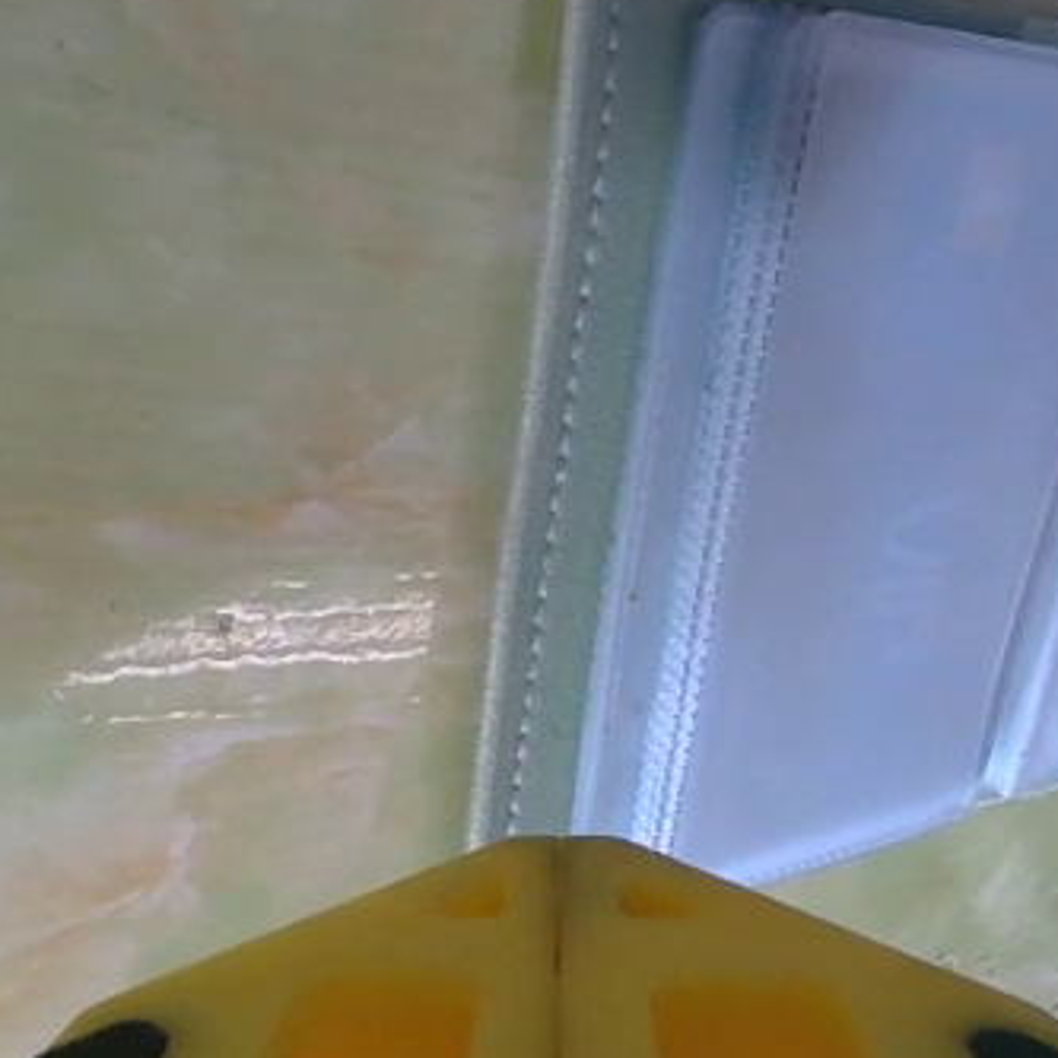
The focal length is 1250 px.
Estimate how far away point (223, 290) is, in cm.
10.3
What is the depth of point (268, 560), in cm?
11.3
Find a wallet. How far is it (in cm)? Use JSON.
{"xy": [973, 341], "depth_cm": 13.7}
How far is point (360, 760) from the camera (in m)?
0.12
